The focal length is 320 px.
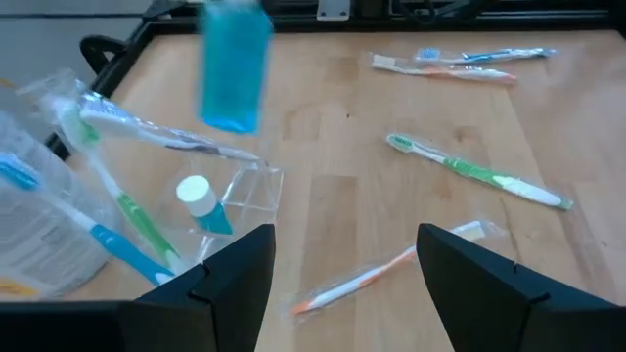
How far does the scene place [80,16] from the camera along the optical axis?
2351 millimetres

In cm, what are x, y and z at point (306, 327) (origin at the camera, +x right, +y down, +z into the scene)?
(-0.7, 11.8, 25.2)

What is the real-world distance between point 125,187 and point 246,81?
256 millimetres

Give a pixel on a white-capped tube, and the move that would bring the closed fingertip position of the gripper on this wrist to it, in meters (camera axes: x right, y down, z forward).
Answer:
(199, 199), offset (-0.089, -0.005, 0.104)

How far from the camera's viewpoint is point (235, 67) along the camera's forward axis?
16.2 centimetres

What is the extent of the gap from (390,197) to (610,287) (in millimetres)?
189

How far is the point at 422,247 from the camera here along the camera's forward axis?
103mm

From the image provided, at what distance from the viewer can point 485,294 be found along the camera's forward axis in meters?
0.070

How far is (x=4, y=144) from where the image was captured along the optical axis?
0.654 ft

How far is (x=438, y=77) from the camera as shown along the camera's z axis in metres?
0.423

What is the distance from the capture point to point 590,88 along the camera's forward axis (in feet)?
1.283

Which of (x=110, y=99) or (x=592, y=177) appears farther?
(x=110, y=99)

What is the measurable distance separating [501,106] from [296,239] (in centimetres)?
29.6

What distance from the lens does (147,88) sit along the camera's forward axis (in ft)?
1.477

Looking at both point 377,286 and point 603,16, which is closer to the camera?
point 377,286

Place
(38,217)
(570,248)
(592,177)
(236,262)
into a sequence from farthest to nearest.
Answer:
(592,177), (570,248), (38,217), (236,262)

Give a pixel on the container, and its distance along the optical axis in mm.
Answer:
(235, 199), 328 mm

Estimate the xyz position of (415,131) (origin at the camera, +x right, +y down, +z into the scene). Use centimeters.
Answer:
(11.6, -5.5, 36.7)

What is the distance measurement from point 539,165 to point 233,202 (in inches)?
12.63
